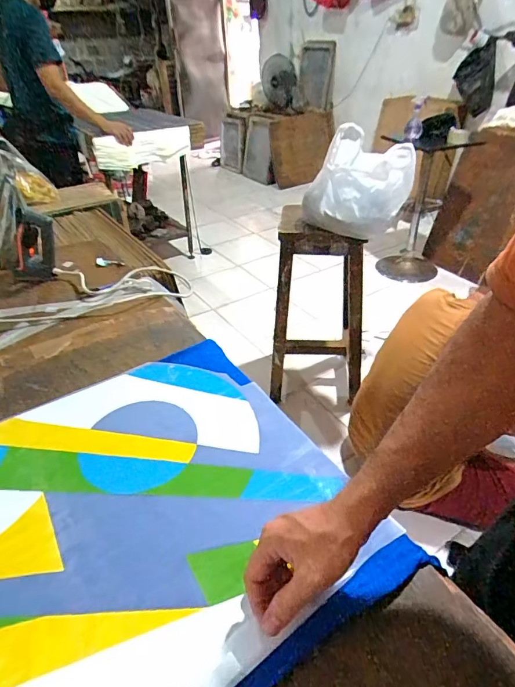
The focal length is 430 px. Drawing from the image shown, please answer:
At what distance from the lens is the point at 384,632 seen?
404 mm

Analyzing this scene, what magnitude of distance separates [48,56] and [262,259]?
155.9 centimetres

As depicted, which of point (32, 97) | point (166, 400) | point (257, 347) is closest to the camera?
point (166, 400)

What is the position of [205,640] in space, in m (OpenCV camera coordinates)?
(-0.049, 0.283, 0.405)

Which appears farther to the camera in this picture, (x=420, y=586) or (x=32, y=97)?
(x=32, y=97)

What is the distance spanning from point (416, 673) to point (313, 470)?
227 millimetres

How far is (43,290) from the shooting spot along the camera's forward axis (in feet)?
3.212

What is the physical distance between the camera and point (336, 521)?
0.375m

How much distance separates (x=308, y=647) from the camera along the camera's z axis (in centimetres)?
39.1

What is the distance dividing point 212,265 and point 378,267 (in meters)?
1.096

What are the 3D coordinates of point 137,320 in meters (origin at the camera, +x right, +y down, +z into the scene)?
(-0.246, -0.047, 0.868)

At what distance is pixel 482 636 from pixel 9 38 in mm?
2740

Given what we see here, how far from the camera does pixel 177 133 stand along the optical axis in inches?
89.86

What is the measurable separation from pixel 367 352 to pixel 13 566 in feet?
5.739

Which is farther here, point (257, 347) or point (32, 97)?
point (32, 97)

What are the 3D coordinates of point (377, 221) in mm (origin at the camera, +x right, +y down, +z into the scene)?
(372, -380, 1322)

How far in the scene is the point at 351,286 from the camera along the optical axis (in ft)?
4.997

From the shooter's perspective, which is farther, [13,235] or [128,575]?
[13,235]

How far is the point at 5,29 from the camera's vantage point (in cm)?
197.5

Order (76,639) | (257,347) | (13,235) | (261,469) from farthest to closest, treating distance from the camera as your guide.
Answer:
(257,347)
(13,235)
(261,469)
(76,639)

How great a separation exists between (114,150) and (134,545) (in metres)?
2.137

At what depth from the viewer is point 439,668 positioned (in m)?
0.382

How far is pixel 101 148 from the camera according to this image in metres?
2.121
